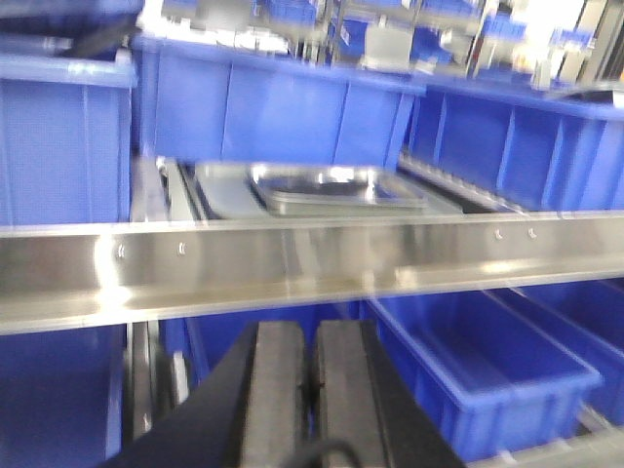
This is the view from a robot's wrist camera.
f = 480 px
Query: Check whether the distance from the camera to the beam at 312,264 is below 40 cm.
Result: no
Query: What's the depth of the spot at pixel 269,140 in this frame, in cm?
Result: Roughly 79 cm from the viewpoint.
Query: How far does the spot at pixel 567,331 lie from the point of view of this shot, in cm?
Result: That's 105 cm.
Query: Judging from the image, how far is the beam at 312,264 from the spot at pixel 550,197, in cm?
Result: It's about 42 cm.
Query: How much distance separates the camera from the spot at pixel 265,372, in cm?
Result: I'd say 10 cm.
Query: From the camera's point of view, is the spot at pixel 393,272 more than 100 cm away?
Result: no
